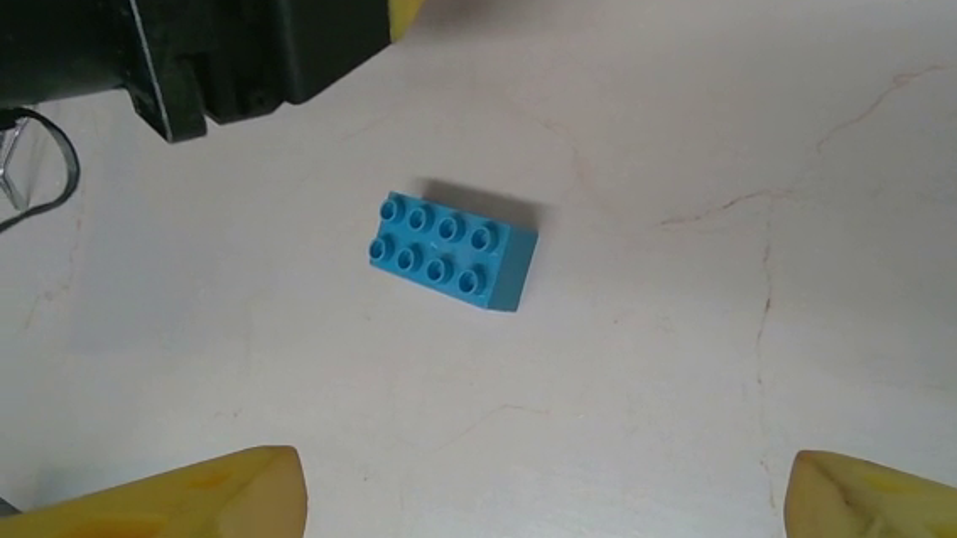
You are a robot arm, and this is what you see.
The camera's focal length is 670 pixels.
The side-to-side move that centers the gripper on the blue lego at [470, 257] is 1.1 inches to the left.
Along the tool axis, the blue lego at [470, 257] sits beyond the tool tip by 5.8 inches.
